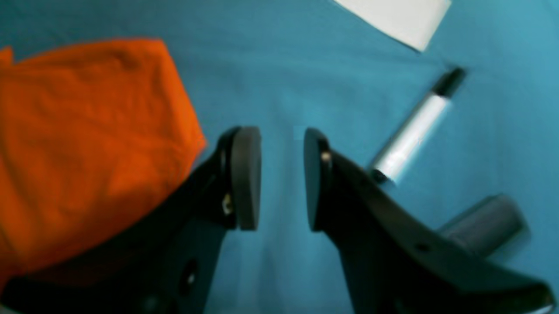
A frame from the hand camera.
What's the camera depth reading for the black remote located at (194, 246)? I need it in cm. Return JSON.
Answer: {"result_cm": null}
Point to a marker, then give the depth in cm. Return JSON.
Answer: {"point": [410, 130], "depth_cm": 23.0}
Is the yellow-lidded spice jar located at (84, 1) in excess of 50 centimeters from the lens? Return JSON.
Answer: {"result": null}
